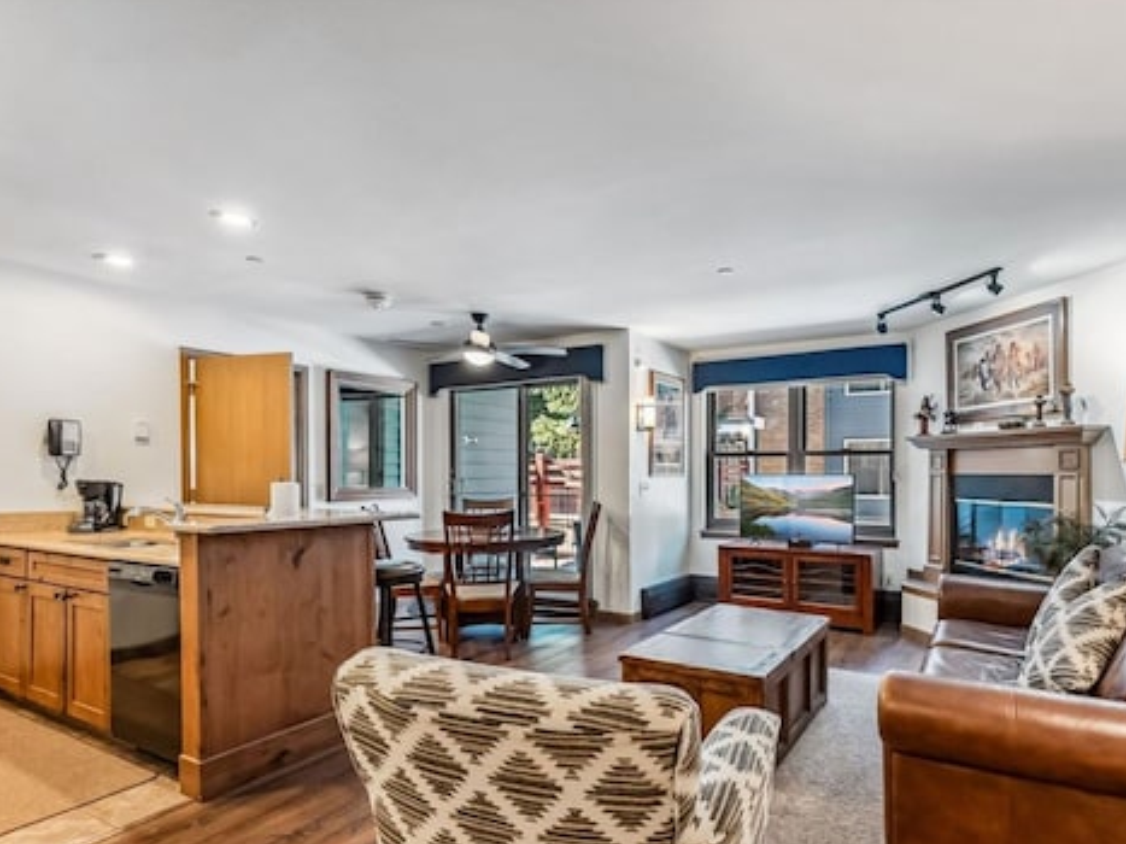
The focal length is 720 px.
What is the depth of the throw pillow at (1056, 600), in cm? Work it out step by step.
Edge pixels: (1099, 546), (1026, 650)
Actual span ~ 47.2 cm
Apparent span = sqrt((1099 - 1026)**2 + (650 - 546)**2) = 127 px
Distance from the camera = focal length * actual span / apparent span = 720 * 47.2 / 127 = 267.6 cm
